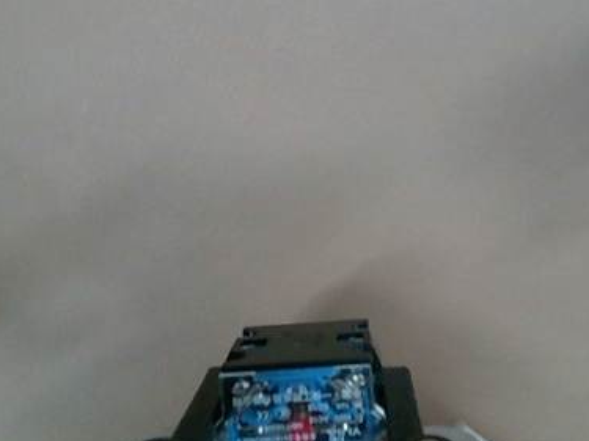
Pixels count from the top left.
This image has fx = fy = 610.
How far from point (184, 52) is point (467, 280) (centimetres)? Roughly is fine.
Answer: 19
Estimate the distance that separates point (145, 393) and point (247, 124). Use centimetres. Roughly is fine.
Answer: 17
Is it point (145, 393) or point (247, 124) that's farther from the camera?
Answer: point (145, 393)
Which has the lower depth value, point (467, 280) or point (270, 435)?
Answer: point (270, 435)
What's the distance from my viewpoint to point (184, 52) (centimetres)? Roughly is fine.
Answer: 30
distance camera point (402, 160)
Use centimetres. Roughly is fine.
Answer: 31
